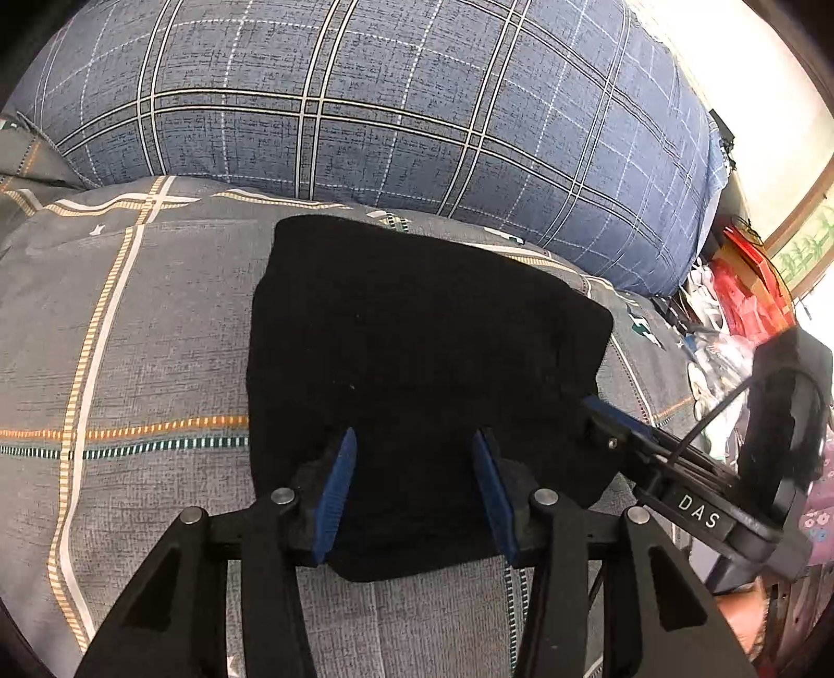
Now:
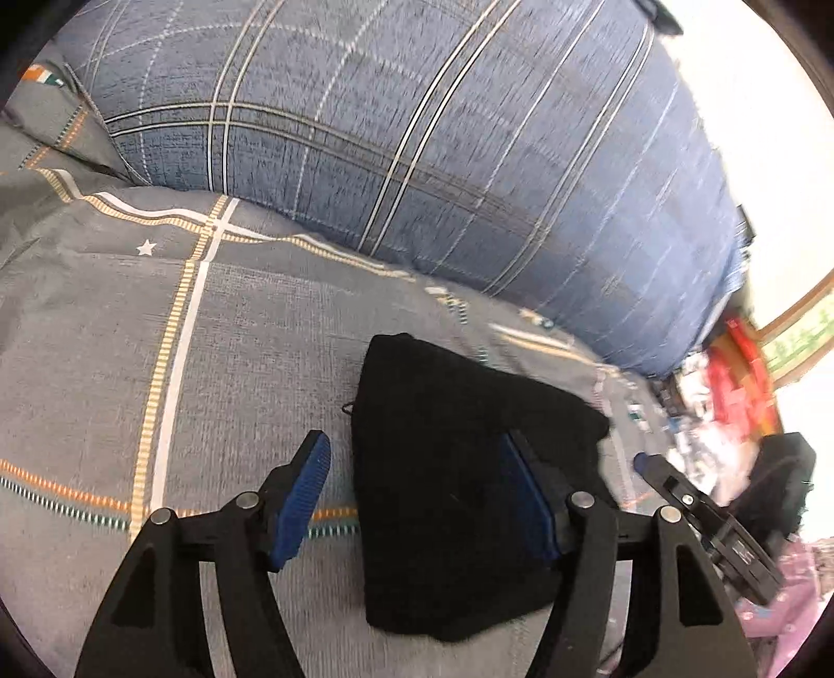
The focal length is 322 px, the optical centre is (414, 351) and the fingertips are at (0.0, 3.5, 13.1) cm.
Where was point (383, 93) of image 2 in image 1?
[280, 47]
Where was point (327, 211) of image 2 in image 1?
[255, 165]
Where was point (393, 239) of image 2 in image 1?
[325, 176]
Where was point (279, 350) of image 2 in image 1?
[201, 278]
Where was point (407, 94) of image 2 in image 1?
[302, 42]
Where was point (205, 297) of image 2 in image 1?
[141, 251]
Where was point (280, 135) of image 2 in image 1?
[197, 108]
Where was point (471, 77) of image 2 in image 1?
[360, 11]
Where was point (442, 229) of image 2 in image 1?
[368, 154]
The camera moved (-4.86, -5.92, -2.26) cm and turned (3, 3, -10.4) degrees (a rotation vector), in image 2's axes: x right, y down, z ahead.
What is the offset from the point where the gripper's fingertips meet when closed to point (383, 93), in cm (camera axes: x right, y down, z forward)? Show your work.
Match in image 1: (280, 47)
Lens distortion: too large to triangulate
Estimated depth: about 18.3 cm
Right of the camera: about -2.3 cm
Down from the camera: about -19.3 cm
From the fingertips = (right, down, depth) - fingertips = (-2.3, -19.3, 18.3) - (0.0, 3.5, 13.1) = (-2.3, -22.8, 5.2) cm
Would the fingertips close on that exact spot? no
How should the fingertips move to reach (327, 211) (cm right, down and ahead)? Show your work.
Match in image 1: (255, 165)
Lens distortion: too large to triangulate
Estimated depth: about 25.4 cm
Right of the camera: about -7.6 cm
Down from the camera: about -12.1 cm
From the fingertips = (right, down, depth) - fingertips = (-7.6, -12.1, 25.4) - (0.0, 3.5, 13.1) = (-7.6, -15.6, 12.3) cm
Would the fingertips close on that exact spot? no
